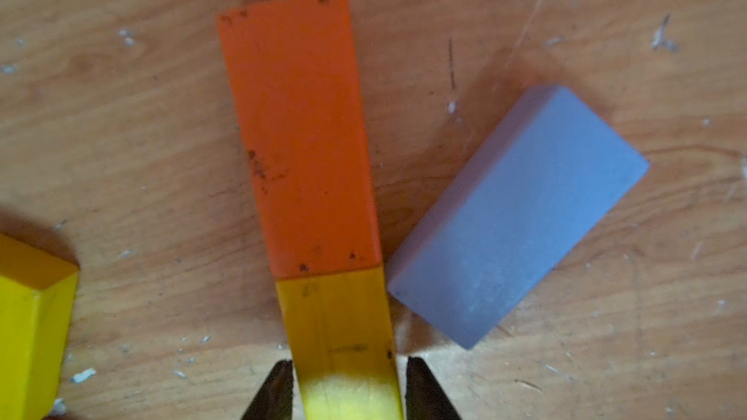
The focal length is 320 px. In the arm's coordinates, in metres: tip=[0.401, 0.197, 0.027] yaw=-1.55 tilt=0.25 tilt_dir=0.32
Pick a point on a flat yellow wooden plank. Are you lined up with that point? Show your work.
Flat yellow wooden plank: at (340, 327)
Where the gripper would land: (353, 377)
Gap right in the image ≈ -0.004 m
Gap up in the image ≈ 0.018 m
Image right, in the arm's axes = (cos(yaw), sin(yaw)) = (cos(-1.55), sin(-1.55)) = (0.021, -1.000)
Image up, in the arm's axes = (-sin(yaw), cos(yaw)) = (1.000, 0.021)
Move = gap right × image right + gap up × image up = -0.004 × (0.021, -1.000) + 0.018 × (1.000, 0.021) = (0.018, 0.004) m
New position = tip + move = (0.401, 0.197) + (0.018, 0.004) = (0.419, 0.201) m
Length of the move = √(0.018² + 0.004²) = 0.018 m
Lined up (within 0.02 m)? 0.018 < 0.02, so yes
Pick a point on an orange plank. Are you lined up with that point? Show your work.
Orange plank: at (299, 131)
Where the gripper would land: (353, 377)
Gap right in the image ≈ -0.013 m
Gap up in the image ≈ 0.067 m
Image right, in the arm's axes = (cos(yaw), sin(yaw)) = (cos(-1.55), sin(-1.55)) = (0.021, -1.000)
Image up, in the arm's axes = (-sin(yaw), cos(yaw)) = (1.000, 0.021)
Move = gap right × image right + gap up × image up = -0.013 × (0.021, -1.000) + 0.067 × (1.000, 0.021) = (0.067, 0.014) m
New position = tip + move = (0.401, 0.197) + (0.067, 0.014) = (0.468, 0.211) m
Length of the move = √(0.067² + 0.014²) = 0.068 m
Lined up (within 0.02 m)? 0.068 ≥ 0.02, so no
